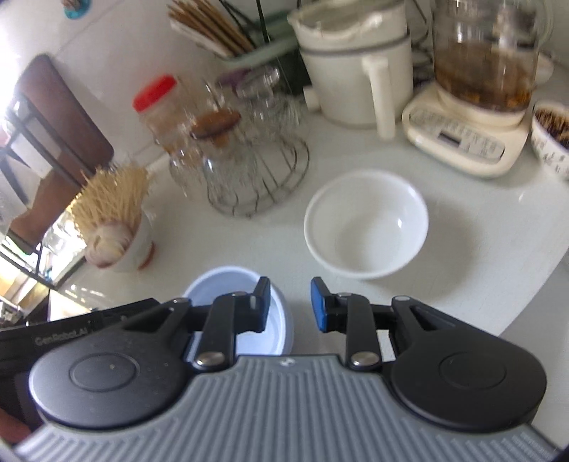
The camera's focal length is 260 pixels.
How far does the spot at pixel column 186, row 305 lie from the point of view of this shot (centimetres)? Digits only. 8.5
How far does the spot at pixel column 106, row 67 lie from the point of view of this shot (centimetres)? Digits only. 35.3
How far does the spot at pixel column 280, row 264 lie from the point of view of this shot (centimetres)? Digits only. 29.8
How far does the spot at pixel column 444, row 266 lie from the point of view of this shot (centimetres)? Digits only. 23.2
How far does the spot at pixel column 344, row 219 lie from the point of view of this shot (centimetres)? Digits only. 29.4
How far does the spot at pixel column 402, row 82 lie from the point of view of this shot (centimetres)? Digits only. 31.5
